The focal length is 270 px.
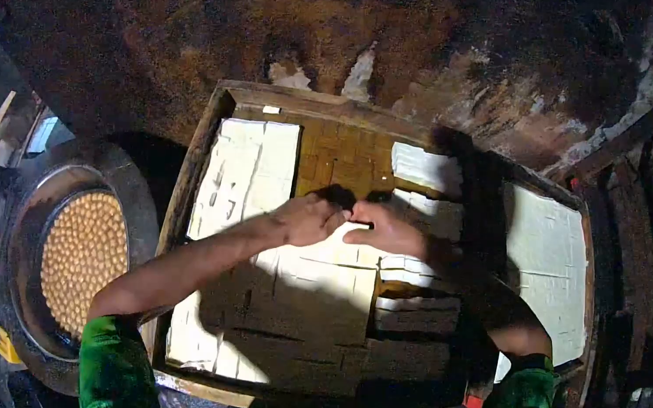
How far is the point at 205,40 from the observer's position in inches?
27.65

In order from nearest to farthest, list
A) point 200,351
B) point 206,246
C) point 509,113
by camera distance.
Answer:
point 206,246
point 200,351
point 509,113

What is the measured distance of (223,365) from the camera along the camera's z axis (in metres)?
0.363

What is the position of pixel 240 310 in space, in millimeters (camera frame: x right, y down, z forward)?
(-139, 175, 400)

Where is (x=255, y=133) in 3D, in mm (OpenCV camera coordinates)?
(-141, -143, 516)

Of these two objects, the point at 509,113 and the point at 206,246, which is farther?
the point at 509,113

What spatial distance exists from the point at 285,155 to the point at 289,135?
0.156ft

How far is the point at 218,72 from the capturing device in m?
0.780

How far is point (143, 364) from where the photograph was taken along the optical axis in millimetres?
202

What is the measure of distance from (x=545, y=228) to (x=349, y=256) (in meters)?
0.622

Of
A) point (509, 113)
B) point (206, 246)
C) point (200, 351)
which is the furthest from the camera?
point (509, 113)

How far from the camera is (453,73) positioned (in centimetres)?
70.0

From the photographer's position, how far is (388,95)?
2.822ft

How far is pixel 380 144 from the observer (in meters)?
0.577

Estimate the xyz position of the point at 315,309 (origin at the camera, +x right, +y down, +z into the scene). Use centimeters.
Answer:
(-1.7, 17.3, 41.9)

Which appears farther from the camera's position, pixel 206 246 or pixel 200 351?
pixel 200 351

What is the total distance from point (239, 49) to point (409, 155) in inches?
24.14

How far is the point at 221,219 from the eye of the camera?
446 millimetres

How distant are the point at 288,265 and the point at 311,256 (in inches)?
1.64

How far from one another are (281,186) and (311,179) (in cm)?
6.2

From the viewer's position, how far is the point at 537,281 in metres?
0.542

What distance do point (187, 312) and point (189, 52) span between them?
2.756 ft
